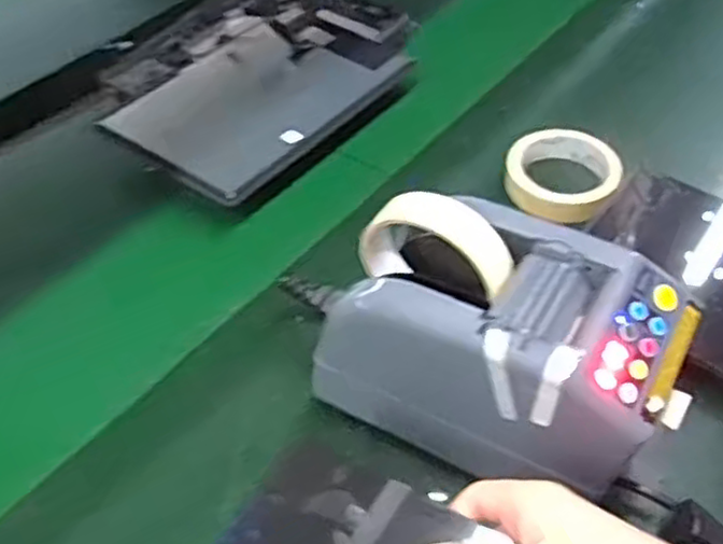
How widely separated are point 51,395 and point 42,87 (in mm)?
281

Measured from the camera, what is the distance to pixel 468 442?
44.7 cm

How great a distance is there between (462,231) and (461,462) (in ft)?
0.483

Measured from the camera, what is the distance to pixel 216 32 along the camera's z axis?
2.609 ft

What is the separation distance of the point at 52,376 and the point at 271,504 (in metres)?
0.302

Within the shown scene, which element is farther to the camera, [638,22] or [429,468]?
[638,22]

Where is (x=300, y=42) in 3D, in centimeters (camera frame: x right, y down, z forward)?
(-5.1, -21.6, 77.8)

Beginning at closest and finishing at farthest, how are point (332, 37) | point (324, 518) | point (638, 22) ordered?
point (324, 518) → point (332, 37) → point (638, 22)

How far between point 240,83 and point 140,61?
94 mm

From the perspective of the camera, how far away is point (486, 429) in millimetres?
429

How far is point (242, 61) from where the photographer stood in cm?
77.0

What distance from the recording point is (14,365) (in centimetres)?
61.0

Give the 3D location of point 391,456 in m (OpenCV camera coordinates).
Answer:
(0.021, 0.119, 0.488)

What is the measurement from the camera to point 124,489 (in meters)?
0.485

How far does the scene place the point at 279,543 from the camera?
14.80 inches

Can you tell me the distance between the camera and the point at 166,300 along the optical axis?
2.217 ft

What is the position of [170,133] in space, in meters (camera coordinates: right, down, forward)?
(-0.151, -0.112, 0.689)

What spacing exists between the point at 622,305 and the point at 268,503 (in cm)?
21.1

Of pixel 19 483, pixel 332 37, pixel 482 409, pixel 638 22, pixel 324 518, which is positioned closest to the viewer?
pixel 324 518

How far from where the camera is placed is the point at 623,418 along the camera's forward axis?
366 millimetres

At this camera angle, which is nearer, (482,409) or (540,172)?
(482,409)

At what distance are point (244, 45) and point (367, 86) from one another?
0.463 feet
